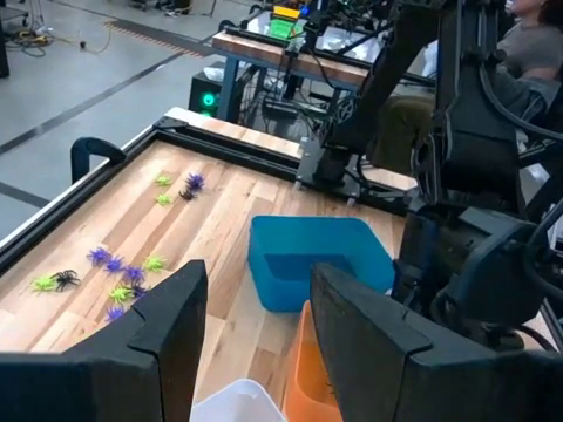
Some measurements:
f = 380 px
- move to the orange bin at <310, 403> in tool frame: 6.7 centimetres right, 23.4 centimetres down, 17.7 centimetres forward
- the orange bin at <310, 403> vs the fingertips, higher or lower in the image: lower
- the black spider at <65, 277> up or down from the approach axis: down
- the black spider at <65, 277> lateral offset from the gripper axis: 21.7 centimetres left
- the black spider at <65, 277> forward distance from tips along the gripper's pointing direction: 32.7 centimetres
